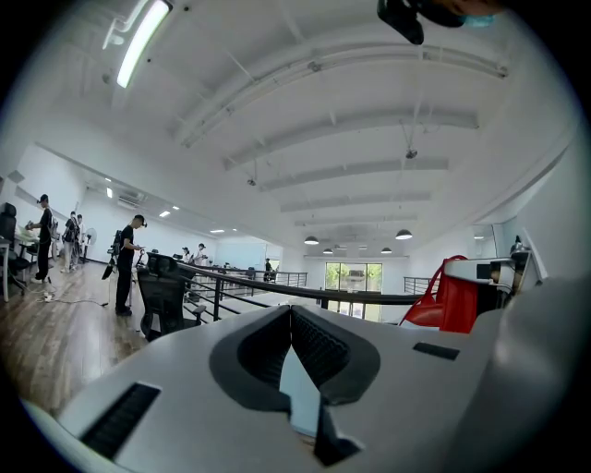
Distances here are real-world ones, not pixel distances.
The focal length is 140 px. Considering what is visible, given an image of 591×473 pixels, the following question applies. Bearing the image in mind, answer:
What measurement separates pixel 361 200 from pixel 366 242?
3450 mm

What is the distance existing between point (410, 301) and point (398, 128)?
3.176 m

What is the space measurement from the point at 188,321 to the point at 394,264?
895.0cm

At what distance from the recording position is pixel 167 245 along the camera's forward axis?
529.7 centimetres

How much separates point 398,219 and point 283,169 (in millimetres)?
5385

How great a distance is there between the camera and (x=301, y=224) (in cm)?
705.3

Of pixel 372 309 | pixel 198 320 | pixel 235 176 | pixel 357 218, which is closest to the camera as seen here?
pixel 198 320

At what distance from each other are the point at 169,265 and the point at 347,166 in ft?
13.997

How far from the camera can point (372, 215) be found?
19.349 feet

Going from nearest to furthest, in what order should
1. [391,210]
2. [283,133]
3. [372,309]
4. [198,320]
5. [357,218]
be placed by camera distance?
[198,320] < [283,133] < [391,210] < [357,218] < [372,309]

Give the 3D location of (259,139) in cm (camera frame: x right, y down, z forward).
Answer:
(-74.2, -208.7, 258.7)

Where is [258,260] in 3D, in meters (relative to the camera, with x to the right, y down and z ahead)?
(-1.753, 1.137, 6.512)

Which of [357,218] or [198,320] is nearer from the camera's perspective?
[198,320]

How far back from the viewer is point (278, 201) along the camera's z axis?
5.841 m

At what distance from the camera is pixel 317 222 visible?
6774 millimetres

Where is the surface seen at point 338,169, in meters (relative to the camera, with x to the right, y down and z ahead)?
(1.247, -1.910, 3.659)

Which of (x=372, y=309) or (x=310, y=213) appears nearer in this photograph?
(x=310, y=213)

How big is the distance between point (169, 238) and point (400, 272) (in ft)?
40.171

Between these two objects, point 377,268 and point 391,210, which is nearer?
point 391,210

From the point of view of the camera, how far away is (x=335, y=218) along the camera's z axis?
6.552 meters

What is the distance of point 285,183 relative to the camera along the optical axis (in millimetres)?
4352

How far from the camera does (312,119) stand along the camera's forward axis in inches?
85.43

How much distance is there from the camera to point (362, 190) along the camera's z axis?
14.778ft
